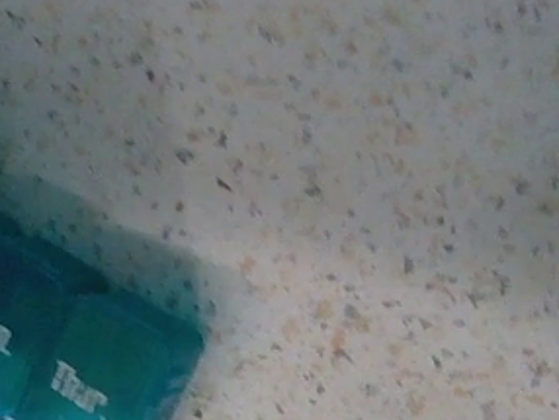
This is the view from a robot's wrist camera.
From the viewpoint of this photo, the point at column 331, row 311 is 170 mm away.
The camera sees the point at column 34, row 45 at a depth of 194 mm.
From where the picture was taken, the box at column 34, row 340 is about 166 mm away.
